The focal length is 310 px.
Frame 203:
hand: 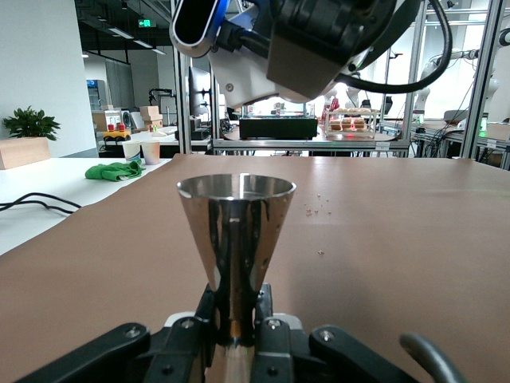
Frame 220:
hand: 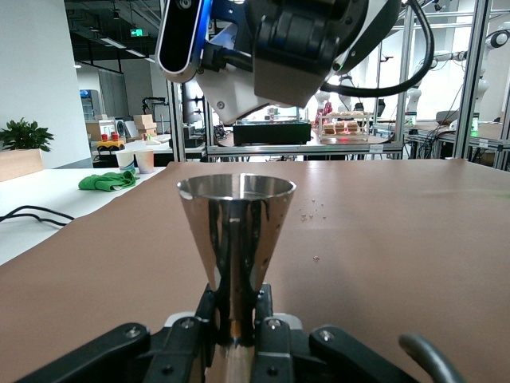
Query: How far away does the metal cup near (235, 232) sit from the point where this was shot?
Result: Roughly 11 centimeters.
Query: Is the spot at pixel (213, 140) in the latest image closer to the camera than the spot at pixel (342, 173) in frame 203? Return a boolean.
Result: False
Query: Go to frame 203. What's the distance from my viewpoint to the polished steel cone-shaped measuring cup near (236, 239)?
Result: Roughly 11 centimeters.
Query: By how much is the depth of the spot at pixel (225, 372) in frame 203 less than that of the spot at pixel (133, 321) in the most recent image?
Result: 20 centimeters.
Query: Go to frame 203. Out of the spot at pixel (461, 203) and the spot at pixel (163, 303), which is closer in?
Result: The spot at pixel (163, 303).
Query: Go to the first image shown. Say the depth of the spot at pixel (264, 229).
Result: Roughly 12 centimeters.
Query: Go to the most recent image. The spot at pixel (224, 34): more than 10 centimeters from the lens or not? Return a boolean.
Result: True
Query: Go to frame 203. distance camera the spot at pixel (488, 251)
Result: Roughly 46 centimeters.
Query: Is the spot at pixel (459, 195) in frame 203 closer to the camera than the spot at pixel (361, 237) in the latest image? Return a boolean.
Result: False
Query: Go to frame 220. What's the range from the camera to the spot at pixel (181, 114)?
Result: Roughly 128 centimeters.
